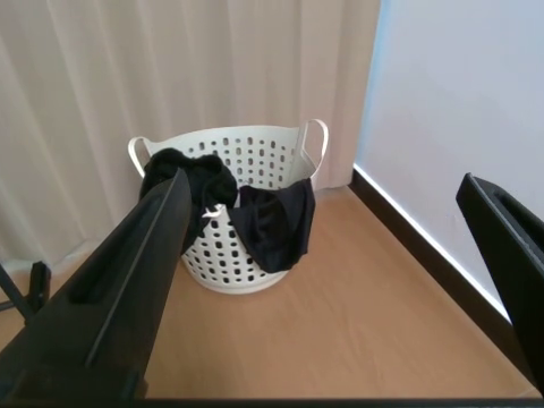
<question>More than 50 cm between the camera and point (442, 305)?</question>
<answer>yes</answer>
